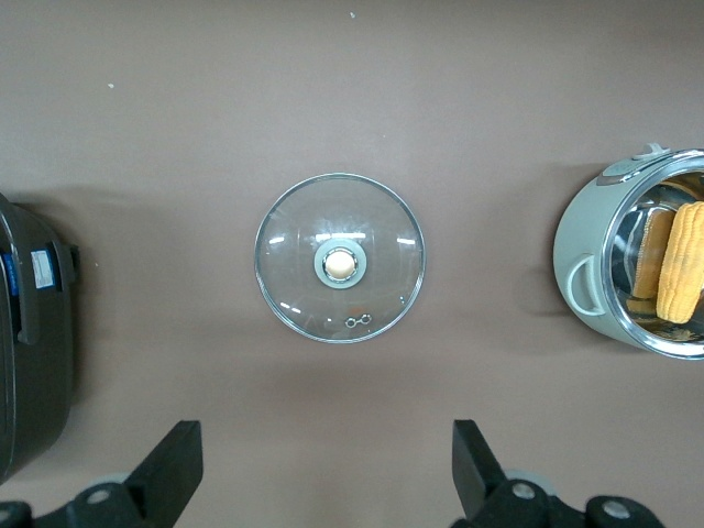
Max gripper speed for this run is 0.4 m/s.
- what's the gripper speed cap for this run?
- 0.4 m/s
- which one is more distant the corn at column 682, row 263 or the point at column 73, row 141
Reply in plain English.
- The point at column 73, row 141 is further.
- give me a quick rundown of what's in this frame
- A round glass lid lies on a plain greyish-beige surface between a dark container on the left and a pale green pot with corn in it on the right, with two black gripper fingers at the bottom.
- What's the depth of the point at column 509, row 135 in this frame? Reply in plain English.
- That's 23.2 inches.
- Need depth of the point at column 448, row 128 from the camera. Reply in plain English.
- Looks like 23.1 inches.
- depth of the point at column 660, row 414
Reply in plain English.
- Close to 25.1 inches.
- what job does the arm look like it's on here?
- probably putting a lid on a pot
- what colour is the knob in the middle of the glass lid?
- cream / off-white
